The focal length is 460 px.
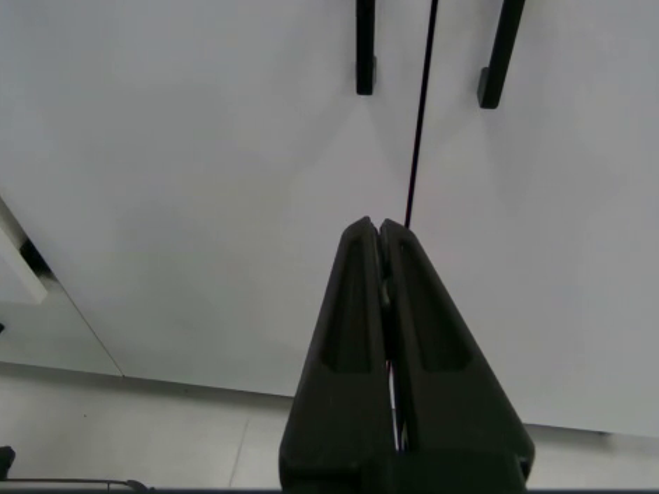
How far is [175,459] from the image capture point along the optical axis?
0.690 metres

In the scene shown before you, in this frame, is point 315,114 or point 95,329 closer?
point 315,114

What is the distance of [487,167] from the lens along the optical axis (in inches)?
12.49

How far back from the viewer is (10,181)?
1.329 ft

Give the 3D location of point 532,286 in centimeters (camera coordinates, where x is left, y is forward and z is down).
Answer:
(-18.4, 40.5, 3.6)

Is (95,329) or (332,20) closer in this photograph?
(332,20)

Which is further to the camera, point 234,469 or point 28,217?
point 234,469

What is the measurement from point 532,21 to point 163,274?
39.8cm

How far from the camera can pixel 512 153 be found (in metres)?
0.306

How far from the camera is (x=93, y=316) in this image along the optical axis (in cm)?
56.7

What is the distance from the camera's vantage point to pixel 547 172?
0.313 meters

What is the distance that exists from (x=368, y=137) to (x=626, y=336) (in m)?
0.341

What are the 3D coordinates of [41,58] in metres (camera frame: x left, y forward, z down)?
(0.191, 0.307, -0.125)

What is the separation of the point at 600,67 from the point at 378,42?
130 mm

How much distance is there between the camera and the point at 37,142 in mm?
364

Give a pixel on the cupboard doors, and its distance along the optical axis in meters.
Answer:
(182, 163), 0.358 meters

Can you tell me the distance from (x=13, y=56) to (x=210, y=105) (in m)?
0.133

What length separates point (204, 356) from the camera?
0.598 metres
